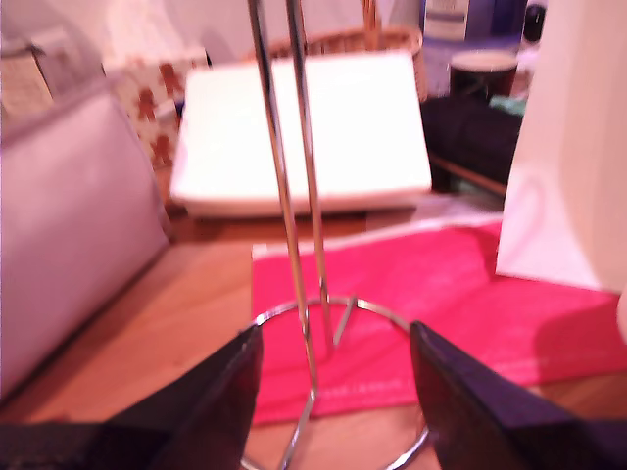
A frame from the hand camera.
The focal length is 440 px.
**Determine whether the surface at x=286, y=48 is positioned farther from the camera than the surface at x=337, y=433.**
Yes

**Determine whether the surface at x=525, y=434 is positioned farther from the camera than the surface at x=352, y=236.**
No

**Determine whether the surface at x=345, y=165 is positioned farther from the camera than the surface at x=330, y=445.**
Yes

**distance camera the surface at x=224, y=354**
Around 11.0 cm

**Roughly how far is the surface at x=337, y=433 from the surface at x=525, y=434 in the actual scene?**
Around 18.1 cm

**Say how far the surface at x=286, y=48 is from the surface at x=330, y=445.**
Around 48.5 cm

